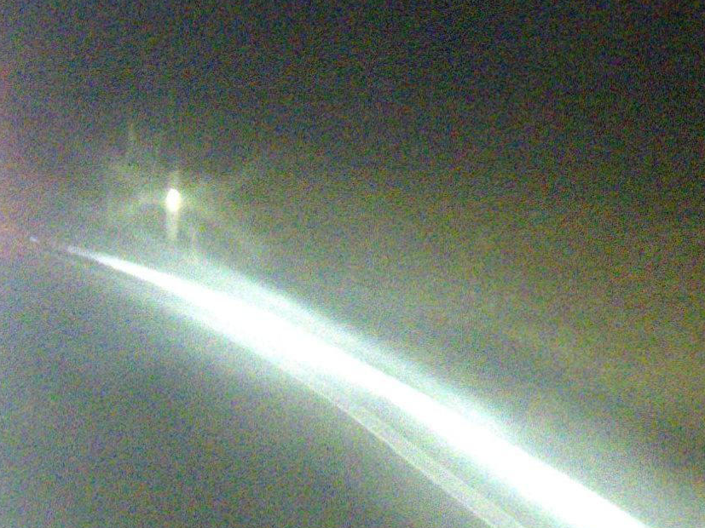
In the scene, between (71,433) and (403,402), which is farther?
(403,402)

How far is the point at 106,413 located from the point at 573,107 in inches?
604

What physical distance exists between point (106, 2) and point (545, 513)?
49905mm

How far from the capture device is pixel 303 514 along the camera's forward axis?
12.6m

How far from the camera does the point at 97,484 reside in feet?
43.2

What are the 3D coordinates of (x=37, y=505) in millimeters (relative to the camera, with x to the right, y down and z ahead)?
(-1339, 1024, 12403)

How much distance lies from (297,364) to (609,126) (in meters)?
9.28

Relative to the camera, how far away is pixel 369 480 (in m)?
13.9

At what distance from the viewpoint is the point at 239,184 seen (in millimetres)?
40042

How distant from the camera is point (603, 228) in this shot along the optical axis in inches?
942

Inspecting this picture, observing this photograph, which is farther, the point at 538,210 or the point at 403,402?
the point at 538,210

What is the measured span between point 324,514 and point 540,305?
31.5 feet

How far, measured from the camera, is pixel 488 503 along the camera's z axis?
12.8 m

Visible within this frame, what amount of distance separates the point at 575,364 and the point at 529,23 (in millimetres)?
12959

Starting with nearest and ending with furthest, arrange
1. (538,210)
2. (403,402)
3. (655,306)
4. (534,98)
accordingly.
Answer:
1. (403,402)
2. (655,306)
3. (538,210)
4. (534,98)

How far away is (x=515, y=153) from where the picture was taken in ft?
99.3

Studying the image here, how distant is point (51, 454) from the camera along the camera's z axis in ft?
47.8

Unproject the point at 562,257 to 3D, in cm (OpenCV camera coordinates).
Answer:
(167, -5, 2351)

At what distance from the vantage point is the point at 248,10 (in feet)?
166

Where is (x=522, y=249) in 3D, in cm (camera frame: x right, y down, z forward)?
(142, -12, 2467)

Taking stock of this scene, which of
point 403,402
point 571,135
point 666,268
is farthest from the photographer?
point 571,135

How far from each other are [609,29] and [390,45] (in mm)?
8154

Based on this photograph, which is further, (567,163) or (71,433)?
(567,163)
